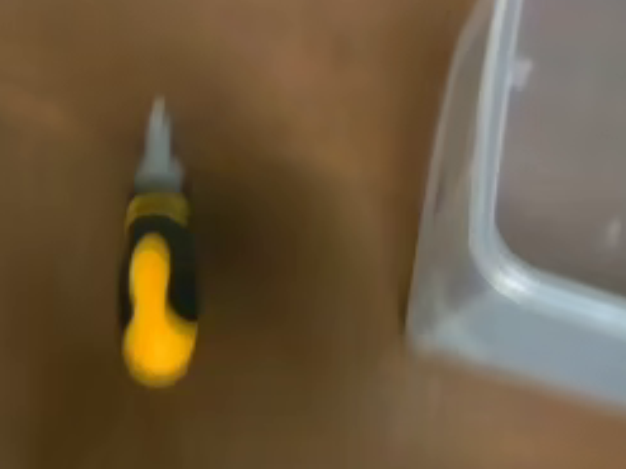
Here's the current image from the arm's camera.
What's the range from the camera to the spot at pixel (586, 465)? No need to be exact.
=> 335 millimetres
Which one is farther, camera-wise: the spot at pixel (51, 95) or the spot at pixel (492, 117)?
=> the spot at pixel (51, 95)
How far away does the spot at pixel (566, 404) sit from the point where this was shot? No need to be exact.
=> 343 millimetres
How far are the spot at pixel (492, 117) and the spot at pixel (51, 95) from each other? No need to be exact.
=> 183 millimetres
